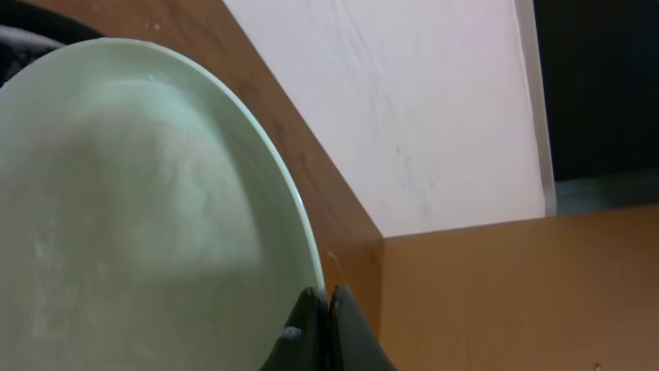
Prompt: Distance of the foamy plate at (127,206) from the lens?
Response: Approx. 147 millimeters

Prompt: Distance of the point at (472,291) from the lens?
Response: Approx. 766 millimeters

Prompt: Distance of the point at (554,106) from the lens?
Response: Approx. 655 millimeters

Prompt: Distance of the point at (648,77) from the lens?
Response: Approx. 605 millimeters

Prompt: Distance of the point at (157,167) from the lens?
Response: Approx. 144 millimeters

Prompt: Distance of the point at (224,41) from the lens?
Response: Approx. 505 millimeters

